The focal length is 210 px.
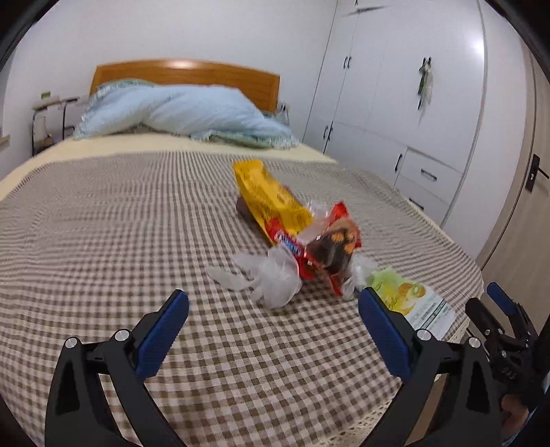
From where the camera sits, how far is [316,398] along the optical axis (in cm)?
13.9

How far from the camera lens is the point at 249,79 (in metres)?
1.555

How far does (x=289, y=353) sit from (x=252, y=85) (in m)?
2.041

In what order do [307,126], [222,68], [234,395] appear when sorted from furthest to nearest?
[307,126], [222,68], [234,395]

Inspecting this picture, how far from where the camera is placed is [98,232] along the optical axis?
247 millimetres

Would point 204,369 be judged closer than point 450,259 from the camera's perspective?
Yes

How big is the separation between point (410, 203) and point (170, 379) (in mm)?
897

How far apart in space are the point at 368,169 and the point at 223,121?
108.2 cm

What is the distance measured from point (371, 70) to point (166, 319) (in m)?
1.929

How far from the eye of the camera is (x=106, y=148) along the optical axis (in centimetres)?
67.5

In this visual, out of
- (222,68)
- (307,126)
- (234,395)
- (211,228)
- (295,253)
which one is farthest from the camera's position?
(307,126)

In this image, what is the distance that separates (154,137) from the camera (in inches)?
36.90

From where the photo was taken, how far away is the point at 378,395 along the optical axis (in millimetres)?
144

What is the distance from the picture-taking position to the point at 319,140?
1.915m

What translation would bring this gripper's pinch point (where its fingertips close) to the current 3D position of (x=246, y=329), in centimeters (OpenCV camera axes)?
(-2.5, 6.1, 6.2)

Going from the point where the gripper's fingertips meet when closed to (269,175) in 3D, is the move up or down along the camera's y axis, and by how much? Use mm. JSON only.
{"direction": "up", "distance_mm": 136}

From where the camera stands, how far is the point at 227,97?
101.3 cm

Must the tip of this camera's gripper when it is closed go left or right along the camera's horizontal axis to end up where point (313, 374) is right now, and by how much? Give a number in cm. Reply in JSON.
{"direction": "right", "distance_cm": 3.8}

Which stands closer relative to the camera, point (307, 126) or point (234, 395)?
point (234, 395)

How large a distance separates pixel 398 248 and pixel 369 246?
0.091m

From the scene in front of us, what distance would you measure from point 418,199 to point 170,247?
1340 mm

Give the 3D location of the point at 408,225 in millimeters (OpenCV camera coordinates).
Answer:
(427, -23, 568)

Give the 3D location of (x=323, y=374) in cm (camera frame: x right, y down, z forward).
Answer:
(4.8, 13.4, 16.2)

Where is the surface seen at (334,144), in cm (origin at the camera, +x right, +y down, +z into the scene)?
(56.2, -78.6, 174.1)

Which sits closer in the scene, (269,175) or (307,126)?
(269,175)

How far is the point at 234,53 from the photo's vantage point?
4.610 feet

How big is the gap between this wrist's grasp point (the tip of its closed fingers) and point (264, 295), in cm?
8.9
